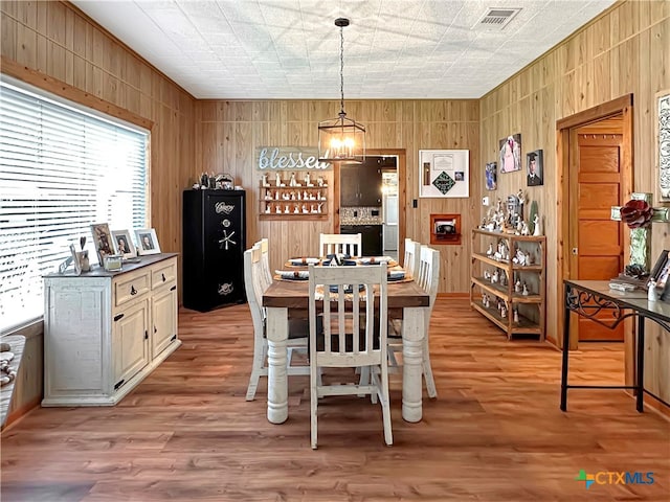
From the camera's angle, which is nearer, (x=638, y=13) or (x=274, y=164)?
(x=638, y=13)

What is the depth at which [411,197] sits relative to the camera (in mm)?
6969

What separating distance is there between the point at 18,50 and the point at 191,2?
121 centimetres

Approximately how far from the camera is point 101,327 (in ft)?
10.4

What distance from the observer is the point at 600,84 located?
3.80m

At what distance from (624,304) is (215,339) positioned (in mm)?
3573

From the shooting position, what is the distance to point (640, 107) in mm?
3291

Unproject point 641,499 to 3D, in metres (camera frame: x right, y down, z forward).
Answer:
(1.35, 1.09, 2.16)

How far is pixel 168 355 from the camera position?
14.0 ft

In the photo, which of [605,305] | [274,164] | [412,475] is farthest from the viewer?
[274,164]

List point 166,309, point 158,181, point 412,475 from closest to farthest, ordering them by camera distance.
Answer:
point 412,475, point 166,309, point 158,181

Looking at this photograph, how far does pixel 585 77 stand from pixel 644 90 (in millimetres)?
865

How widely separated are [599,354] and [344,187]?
5.44 meters

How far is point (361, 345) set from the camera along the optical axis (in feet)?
10.3

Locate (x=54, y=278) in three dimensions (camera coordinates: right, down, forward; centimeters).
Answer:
(-178, 18, 313)

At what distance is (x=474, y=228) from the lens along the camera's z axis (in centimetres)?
635

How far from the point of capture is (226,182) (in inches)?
261

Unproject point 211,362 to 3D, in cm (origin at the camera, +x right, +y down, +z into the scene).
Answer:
(-103, 94, 414)

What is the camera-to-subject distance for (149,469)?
2426 millimetres

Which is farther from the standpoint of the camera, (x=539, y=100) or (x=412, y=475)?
(x=539, y=100)

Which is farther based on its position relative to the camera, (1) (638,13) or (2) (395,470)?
(1) (638,13)

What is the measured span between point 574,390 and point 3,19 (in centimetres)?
435

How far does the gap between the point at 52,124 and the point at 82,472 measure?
2.40m
